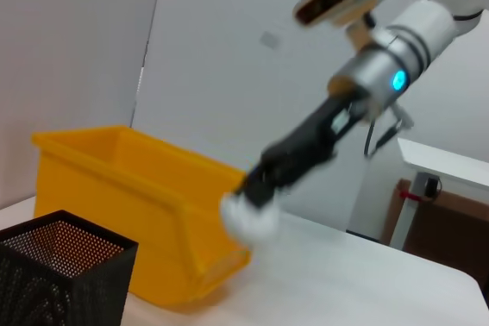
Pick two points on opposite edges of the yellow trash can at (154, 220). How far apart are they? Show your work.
True size ≈ 23.8 cm
Edge pixels: (38, 176), (250, 257)
Apparent size = sqrt((250 - 38)^2 + (257 - 176)^2) = 227 px
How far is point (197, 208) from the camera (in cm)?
61.6
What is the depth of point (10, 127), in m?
0.61
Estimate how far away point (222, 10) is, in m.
0.85
